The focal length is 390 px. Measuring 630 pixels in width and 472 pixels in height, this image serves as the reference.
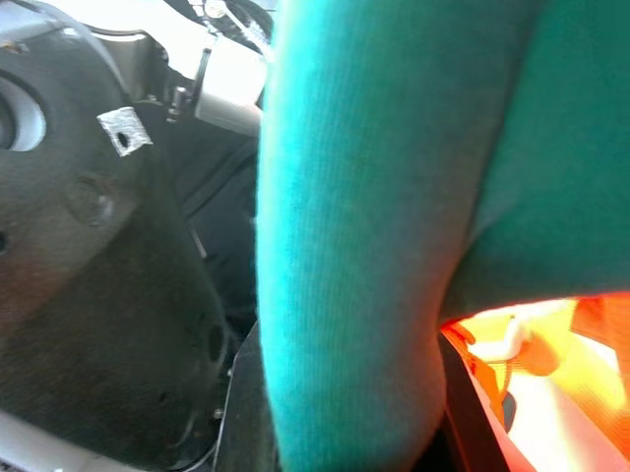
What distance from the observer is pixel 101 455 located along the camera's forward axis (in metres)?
0.21

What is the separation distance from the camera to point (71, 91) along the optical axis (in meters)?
0.20

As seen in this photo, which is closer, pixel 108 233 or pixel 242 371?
pixel 242 371

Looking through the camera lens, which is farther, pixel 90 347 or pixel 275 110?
pixel 90 347

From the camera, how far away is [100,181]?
0.21 m

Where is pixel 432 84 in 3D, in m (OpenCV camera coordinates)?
(0.018, -0.022, 0.057)

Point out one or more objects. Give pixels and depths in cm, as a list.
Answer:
- teal strap (364,247): 6.1 cm

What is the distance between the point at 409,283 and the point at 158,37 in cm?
29.0

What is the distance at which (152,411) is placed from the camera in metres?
0.24

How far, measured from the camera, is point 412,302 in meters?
0.07

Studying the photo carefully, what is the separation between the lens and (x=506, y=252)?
68mm

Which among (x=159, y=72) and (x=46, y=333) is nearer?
(x=46, y=333)

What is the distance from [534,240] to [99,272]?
205mm

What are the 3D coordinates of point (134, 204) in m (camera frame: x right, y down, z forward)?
(-0.103, -0.019, 0.227)

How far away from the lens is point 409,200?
0.06 metres

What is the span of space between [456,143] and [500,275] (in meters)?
0.03

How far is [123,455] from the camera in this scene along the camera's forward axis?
224 mm

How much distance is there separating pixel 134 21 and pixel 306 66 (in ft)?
0.89
